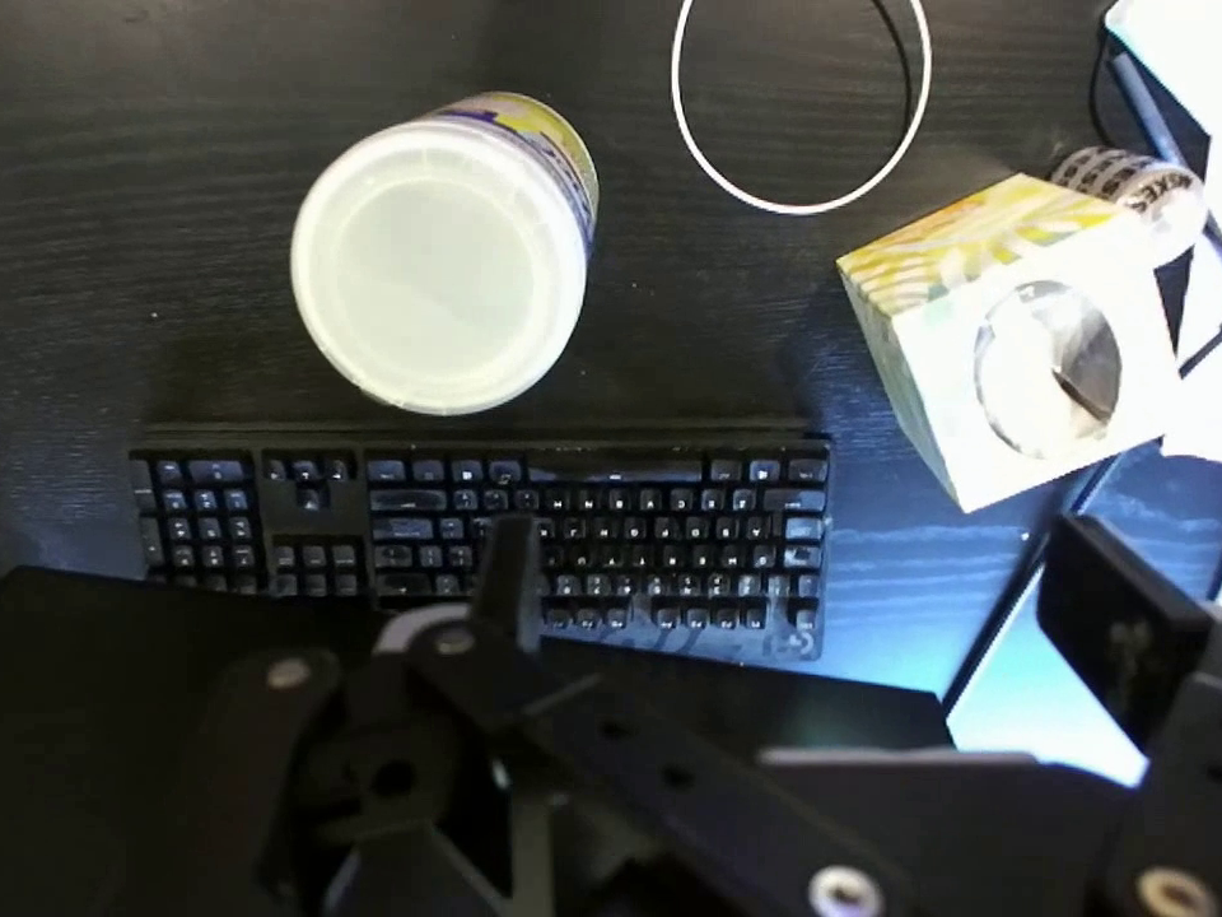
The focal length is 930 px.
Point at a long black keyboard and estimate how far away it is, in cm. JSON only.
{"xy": [306, 513], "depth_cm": 57.1}
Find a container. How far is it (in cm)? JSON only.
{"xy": [447, 214], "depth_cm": 33.0}
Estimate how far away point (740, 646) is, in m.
0.60
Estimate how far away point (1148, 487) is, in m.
0.60
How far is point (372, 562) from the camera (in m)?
0.58
